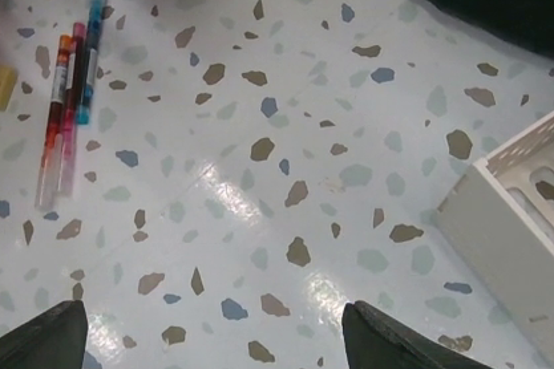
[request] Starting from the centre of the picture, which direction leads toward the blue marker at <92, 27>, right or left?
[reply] left
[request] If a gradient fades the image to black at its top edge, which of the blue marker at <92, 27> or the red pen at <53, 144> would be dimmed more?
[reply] the blue marker
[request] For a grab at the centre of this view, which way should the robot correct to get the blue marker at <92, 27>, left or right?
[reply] left
